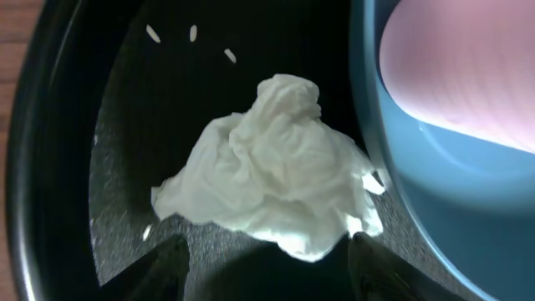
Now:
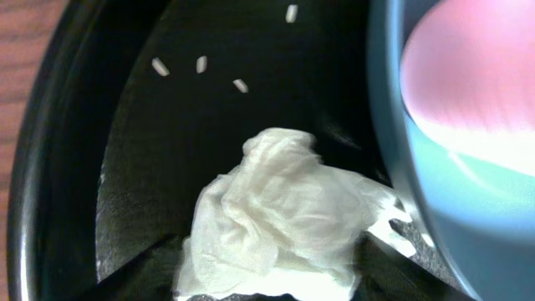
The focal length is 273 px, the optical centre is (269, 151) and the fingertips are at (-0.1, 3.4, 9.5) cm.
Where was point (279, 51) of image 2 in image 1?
[267, 24]
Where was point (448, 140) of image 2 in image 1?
[416, 109]
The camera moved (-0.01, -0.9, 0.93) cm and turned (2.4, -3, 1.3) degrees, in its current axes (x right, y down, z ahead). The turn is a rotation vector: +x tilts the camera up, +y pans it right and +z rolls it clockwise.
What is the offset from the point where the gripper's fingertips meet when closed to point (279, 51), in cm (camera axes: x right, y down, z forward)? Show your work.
Same point in image 1: (267, 24)
Lens distortion: small
With the camera's turn undone = (267, 24) rotated by (-2.4, 3, -1.3) degrees = (279, 37)
Parallax in y = 37 − 51 = -14 px
Pixels from centre = 37 − 151 = -114 px
Depth = (focal length × move down − pixels from centre × move ahead) ÷ parallax = (273 × (-0.9) − (-114) × 0.93) ÷ (-14) = (-245.7 − (-106.02)) ÷ (-14) = -139.68 ÷ (-14) = 10.0 cm
Right of the camera = (x − centre x) × depth ÷ focal length = (279 − 269) × 10.0 ÷ 273 = 0.4 cm
Down from the camera = (y − centre y) × depth ÷ focal length = (51 − 151) × 10.0 ÷ 273 = -3.7 cm
Offset = (right, down, depth) − fingertips = (0.4, -3.7, 10.0) − (-0.1, 3.4, 9.5) = (0.5, -7.1, 0.5) cm
Would closing now pinch that exact spot? no
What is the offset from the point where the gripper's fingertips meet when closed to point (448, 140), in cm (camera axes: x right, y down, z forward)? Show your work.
Same point in image 1: (416, 109)
Lens distortion: small
With the camera's turn undone = (416, 109) rotated by (-2.4, 3, -1.3) degrees = (433, 116)
Parallax in y = 116 − 140 = -24 px
Pixels from centre = 116 − 151 = -35 px
Depth = (focal length × move down − pixels from centre × move ahead) ÷ parallax = (273 × (-0.9) − (-35) × 0.93) ÷ (-24) = (-245.7 − (-32.55)) ÷ (-24) = -213.15 ÷ (-24) = 8.9 cm
Right of the camera = (x − centre x) × depth ÷ focal length = (448 − 269) × 8.9 ÷ 273 = 5.8 cm
Down from the camera = (y − centre y) × depth ÷ focal length = (140 − 151) × 8.9 ÷ 273 = -0.4 cm
Offset = (right, down, depth) − fingertips = (5.8, -0.4, 8.9) − (-0.1, 3.4, 9.5) = (5.9, -3.8, -0.6) cm
Would closing now pinch that exact spot? no
